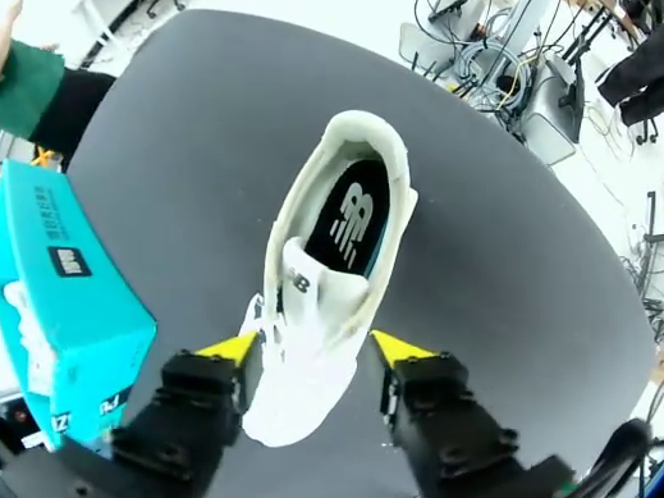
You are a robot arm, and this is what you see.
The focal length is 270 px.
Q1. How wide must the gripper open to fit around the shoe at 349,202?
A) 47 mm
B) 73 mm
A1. B)

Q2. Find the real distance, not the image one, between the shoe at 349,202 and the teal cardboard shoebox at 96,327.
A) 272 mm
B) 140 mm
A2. A)

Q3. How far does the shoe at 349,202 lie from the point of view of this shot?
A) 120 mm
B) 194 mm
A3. B)

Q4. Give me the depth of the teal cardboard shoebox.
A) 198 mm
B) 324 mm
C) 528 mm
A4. A)

